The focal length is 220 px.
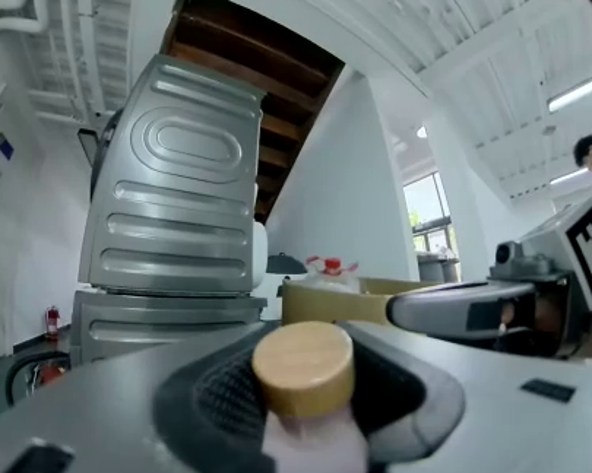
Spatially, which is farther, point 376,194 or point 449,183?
point 449,183

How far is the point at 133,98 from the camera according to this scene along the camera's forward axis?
0.527 m

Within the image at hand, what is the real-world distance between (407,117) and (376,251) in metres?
1.466

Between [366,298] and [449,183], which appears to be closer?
[366,298]

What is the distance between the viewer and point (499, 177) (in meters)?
3.344

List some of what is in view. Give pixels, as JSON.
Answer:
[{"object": "bottle", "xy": [319, 467]}]

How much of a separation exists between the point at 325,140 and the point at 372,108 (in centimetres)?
49.9

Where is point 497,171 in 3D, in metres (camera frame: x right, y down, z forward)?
(3.832, -1.161, 3.129)

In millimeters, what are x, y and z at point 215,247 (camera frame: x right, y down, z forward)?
(-228, 33, 612)

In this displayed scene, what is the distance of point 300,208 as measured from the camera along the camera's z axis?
6.362 feet

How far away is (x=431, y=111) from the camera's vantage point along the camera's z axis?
5.414 feet

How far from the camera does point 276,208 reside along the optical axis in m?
2.307

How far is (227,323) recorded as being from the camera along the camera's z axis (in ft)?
1.930

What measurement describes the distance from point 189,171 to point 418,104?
1982 mm

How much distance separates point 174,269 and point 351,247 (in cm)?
107.9

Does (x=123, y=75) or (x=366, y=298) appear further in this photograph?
(x=123, y=75)

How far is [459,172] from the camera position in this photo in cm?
149.9

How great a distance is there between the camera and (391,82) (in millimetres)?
1395
